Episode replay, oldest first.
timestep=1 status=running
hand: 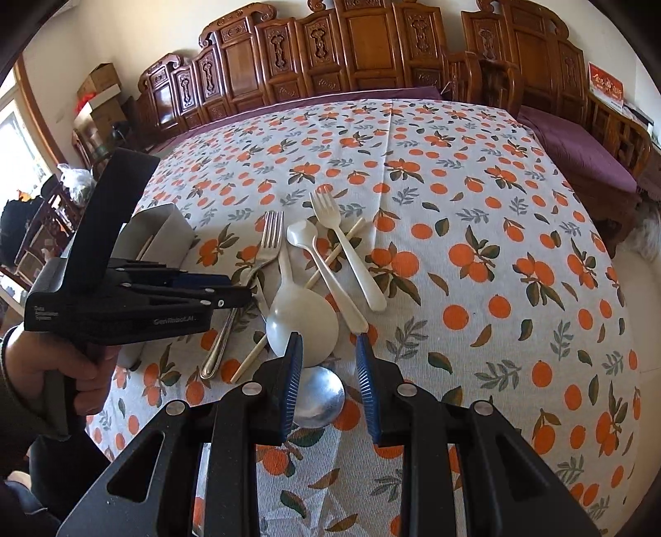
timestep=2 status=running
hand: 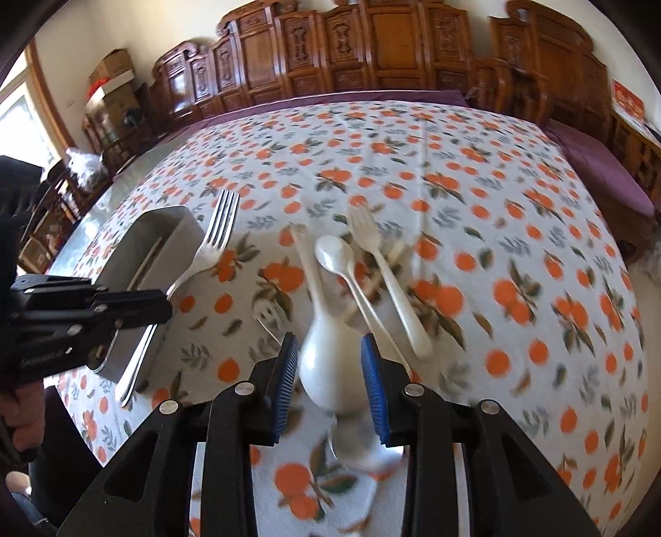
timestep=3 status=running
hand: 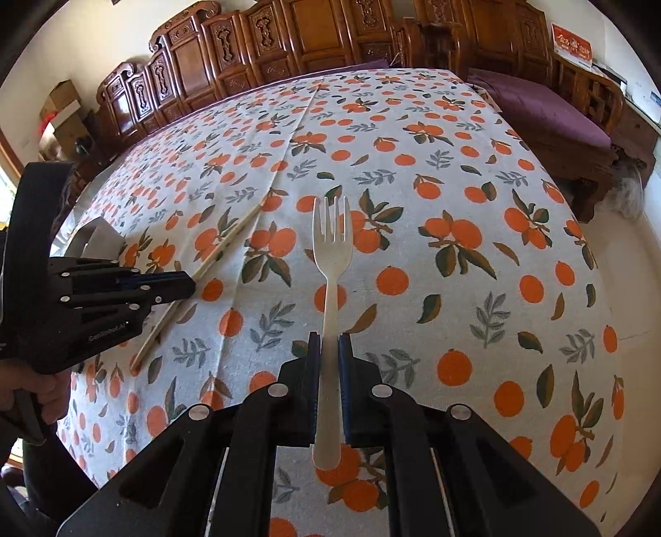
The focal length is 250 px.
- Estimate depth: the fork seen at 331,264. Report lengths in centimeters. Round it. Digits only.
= 16
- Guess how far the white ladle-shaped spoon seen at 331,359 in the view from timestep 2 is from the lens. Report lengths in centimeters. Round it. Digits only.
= 15
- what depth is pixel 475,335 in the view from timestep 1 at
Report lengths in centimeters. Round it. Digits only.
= 16
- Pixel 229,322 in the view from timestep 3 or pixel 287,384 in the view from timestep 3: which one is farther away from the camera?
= pixel 229,322 in the view from timestep 3
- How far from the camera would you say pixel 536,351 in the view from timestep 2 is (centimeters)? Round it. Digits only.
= 14
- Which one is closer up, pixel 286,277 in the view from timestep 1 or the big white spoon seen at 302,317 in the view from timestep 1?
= big white spoon seen at 302,317 in the view from timestep 1
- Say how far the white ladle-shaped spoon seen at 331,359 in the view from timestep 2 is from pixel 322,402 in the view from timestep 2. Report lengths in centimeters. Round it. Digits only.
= 3
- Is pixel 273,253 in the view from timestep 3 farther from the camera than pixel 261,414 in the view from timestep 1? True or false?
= True
